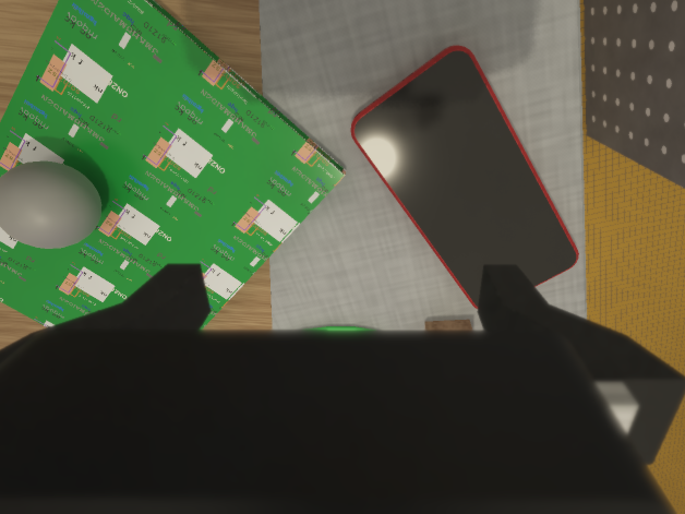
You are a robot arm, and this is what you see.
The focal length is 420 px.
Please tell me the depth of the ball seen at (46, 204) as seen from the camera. 202 mm
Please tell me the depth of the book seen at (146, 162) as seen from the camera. 228 mm
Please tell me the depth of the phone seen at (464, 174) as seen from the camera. 217 mm
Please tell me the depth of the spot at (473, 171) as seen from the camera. 216 mm
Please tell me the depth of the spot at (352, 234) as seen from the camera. 249 mm
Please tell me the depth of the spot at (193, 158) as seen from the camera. 225 mm
